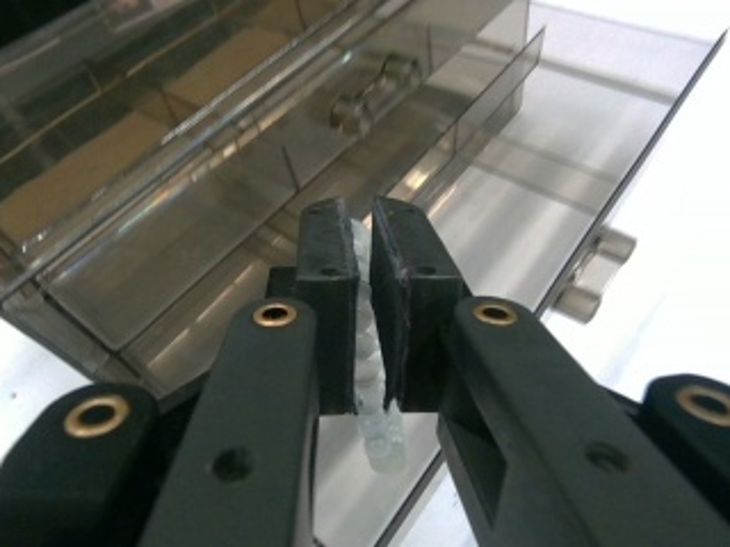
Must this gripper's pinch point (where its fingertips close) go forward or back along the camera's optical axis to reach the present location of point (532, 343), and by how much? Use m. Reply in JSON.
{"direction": "back", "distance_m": 0.034}

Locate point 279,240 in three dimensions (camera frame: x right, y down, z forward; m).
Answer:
(-0.029, -0.011, 0.163)

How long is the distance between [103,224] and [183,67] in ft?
0.474

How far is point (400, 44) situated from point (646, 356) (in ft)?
0.458

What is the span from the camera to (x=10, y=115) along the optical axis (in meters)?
0.187

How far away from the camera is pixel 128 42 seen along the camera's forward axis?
211mm

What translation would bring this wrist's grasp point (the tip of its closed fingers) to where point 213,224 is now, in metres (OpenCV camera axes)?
(-0.040, -0.009, 0.030)

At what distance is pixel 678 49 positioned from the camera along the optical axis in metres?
0.195

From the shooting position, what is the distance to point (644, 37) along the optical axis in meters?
0.201

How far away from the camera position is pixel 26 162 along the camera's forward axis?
19.2cm

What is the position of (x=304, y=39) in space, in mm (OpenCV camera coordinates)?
(-18, -70, 148)

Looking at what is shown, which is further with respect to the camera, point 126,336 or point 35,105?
point 35,105

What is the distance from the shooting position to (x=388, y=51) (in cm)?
16.7

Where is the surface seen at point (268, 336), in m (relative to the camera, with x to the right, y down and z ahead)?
(-0.014, 0.009, 0.072)

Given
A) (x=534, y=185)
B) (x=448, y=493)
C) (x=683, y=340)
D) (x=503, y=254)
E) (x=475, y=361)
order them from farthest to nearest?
(x=534, y=185), (x=503, y=254), (x=683, y=340), (x=448, y=493), (x=475, y=361)

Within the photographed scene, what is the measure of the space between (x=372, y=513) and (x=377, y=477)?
0.038 feet

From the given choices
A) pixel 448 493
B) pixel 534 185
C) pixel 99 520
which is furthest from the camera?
pixel 534 185

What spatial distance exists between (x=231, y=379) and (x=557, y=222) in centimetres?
19.5

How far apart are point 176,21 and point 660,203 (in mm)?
232

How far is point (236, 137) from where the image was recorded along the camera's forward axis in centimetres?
13.2

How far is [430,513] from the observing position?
15.9 cm

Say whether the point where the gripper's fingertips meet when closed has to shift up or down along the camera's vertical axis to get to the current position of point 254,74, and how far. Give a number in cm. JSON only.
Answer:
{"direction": "up", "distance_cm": 5.3}

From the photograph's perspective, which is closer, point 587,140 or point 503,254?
point 503,254

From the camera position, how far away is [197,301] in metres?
0.144

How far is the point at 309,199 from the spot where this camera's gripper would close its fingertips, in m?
0.065

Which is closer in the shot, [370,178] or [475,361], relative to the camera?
[475,361]

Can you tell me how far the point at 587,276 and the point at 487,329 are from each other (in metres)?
0.090
